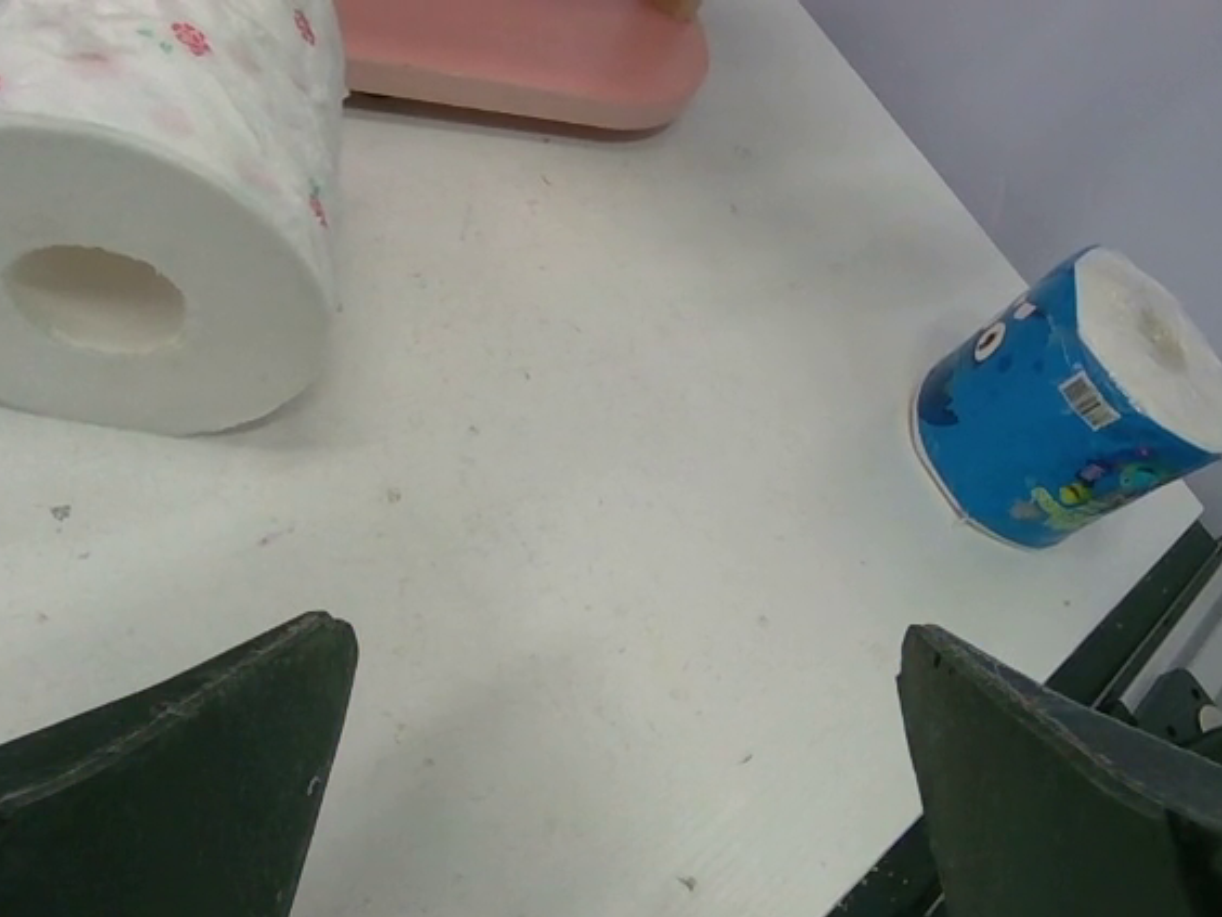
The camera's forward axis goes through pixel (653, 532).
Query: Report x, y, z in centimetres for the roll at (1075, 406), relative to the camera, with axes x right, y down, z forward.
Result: (17.8, -5.3, 39.3)
